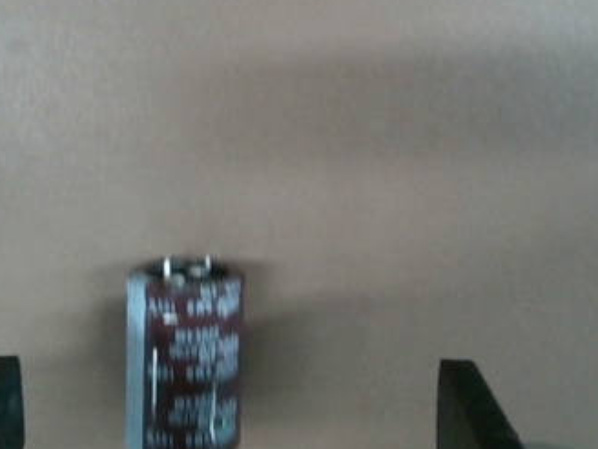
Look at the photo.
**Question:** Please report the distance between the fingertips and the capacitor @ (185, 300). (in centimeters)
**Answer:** Roughly 2.5 cm.

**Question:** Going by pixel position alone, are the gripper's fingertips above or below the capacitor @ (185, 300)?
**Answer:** Below.

